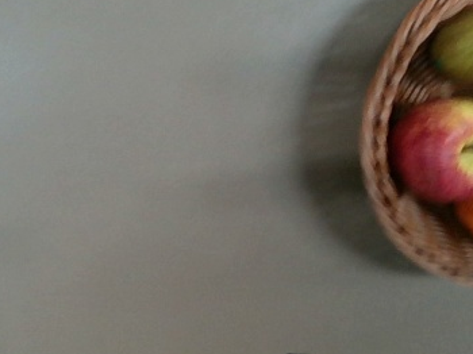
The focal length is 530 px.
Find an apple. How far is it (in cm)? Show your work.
Pixel: (446, 142)
Edges: (447, 99), (447, 203)
Size in pixels = 203 − 99 = 104 px
Physical size ≈ 7.1 cm
Depth = focal length × physical size ÷ size in pixels = 530 × 7.1 ÷ 104 = 36.2 cm
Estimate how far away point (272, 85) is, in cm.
40.9
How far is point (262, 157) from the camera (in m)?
0.420
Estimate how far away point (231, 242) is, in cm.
43.4
